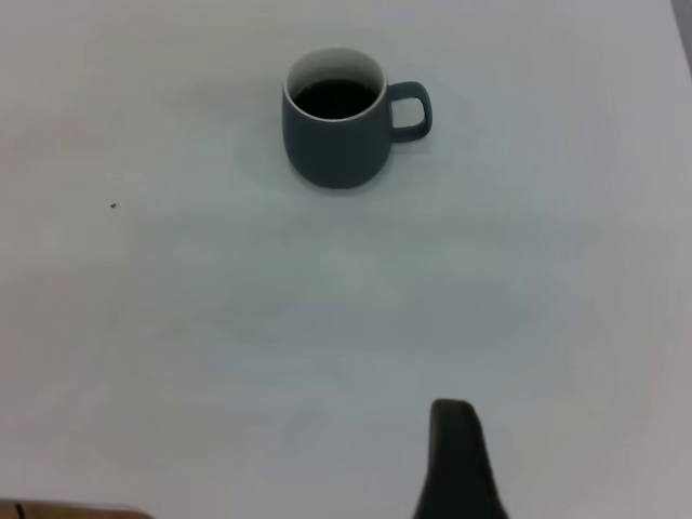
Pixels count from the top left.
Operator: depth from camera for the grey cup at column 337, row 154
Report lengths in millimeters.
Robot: Looks like 546 mm.
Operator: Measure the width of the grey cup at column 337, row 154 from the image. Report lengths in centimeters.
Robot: It measures about 10.8 cm.
